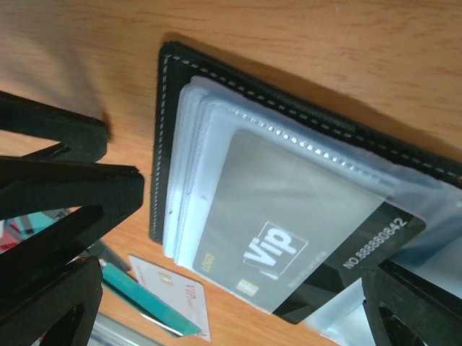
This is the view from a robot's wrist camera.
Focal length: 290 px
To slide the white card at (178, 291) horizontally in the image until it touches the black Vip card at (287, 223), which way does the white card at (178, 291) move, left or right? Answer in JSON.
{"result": "right"}

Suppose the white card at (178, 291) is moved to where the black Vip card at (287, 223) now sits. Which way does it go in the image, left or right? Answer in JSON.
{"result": "right"}

